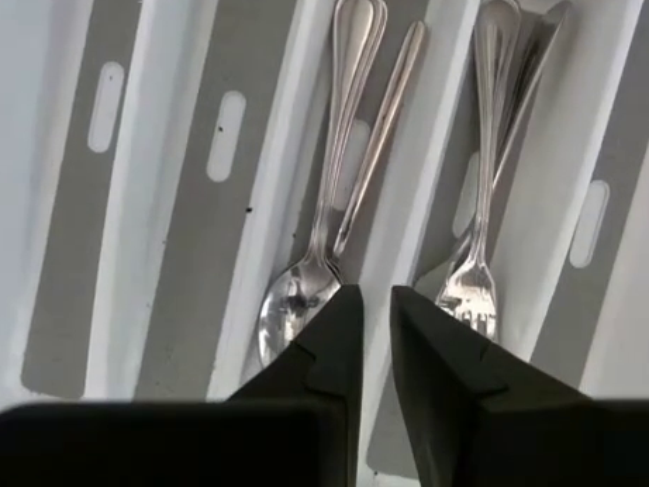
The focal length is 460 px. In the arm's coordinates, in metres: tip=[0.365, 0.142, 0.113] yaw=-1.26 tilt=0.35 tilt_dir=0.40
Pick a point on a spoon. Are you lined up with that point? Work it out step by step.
Spoon: pixel (303, 289)
Where the gripper would land: (361, 270)
Gap right in the image ≈ -0.025 m
Gap up in the image ≈ -0.007 m
Image right, in the arm's axes = (cos(yaw), sin(yaw)) = (cos(-1.26), sin(-1.26)) = (0.306, -0.952)
Image up, in the arm's axes = (-sin(yaw), cos(yaw)) = (0.952, 0.306)
Move = gap right × image right + gap up × image up = -0.025 × (0.306, -0.952) + (-0.007) × (0.952, 0.306) = (-0.014, 0.022) m
Target = tip + move = (0.365, 0.142) + (-0.014, 0.022) = (0.351, 0.164) m
Distance to move = √((-0.014)² + 0.022²) = 0.026 m
Lined up (within 0.02 m)? 0.026 ≥ 0.02, so no
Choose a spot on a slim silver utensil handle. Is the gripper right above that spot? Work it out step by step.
Slim silver utensil handle: pixel (385, 123)
Where the gripper would land: (361, 270)
Gap right in the image ≈ 0.010 m
Gap up in the image ≈ 0.068 m
Image right, in the arm's axes = (cos(yaw), sin(yaw)) = (cos(-1.26), sin(-1.26)) = (0.306, -0.952)
Image up, in the arm's axes = (-sin(yaw), cos(yaw)) = (0.952, 0.306)
Move = gap right × image right + gap up × image up = 0.010 × (0.306, -0.952) + 0.068 × (0.952, 0.306) = (0.068, 0.011) m
Target = tip + move = (0.365, 0.142) + (0.068, 0.011) = (0.433, 0.153) m
Distance to move = √(0.068² + 0.011²) = 0.069 m
Lined up (within 0.02 m)? 0.069 ≥ 0.02, so no
